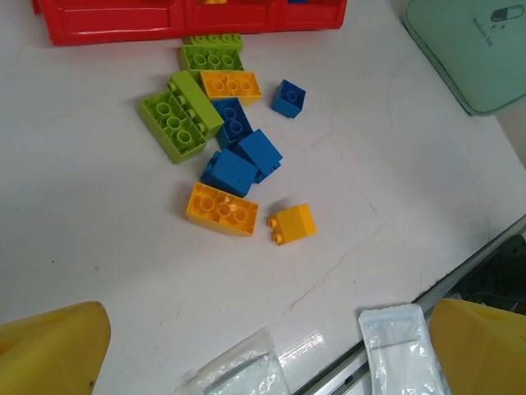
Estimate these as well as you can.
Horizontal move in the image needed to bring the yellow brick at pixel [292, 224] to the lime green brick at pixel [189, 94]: left.
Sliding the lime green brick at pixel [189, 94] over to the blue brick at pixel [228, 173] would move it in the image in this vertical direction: down.
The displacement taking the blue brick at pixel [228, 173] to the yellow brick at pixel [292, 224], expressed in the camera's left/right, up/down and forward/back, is 6 centimetres to the right, 5 centimetres down and 2 centimetres forward.
